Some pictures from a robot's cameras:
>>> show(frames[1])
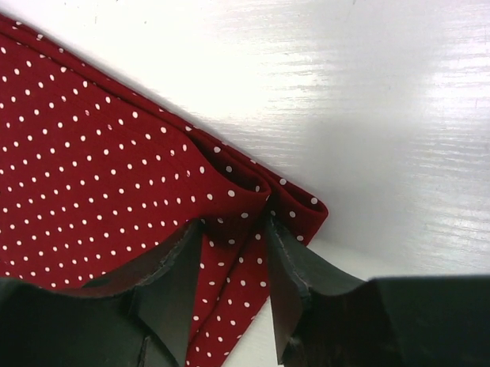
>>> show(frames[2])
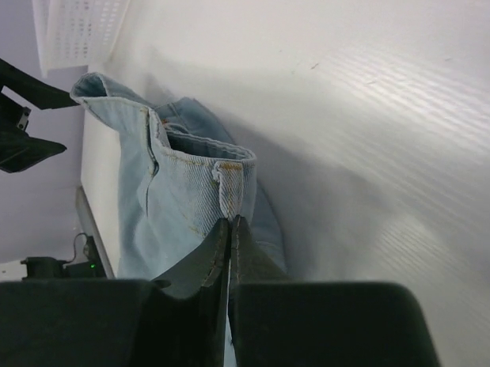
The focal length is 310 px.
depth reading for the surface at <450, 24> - 13.8 centimeters
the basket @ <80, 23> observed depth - 45.5 centimeters
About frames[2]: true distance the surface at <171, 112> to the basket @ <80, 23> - 27.4 centimeters
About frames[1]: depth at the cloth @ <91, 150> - 17.1 centimeters
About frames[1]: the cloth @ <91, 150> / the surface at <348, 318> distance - 16.6 centimeters
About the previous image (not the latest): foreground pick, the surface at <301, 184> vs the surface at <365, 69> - the surface at <365, 69>
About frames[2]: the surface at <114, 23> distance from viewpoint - 48.8 centimeters
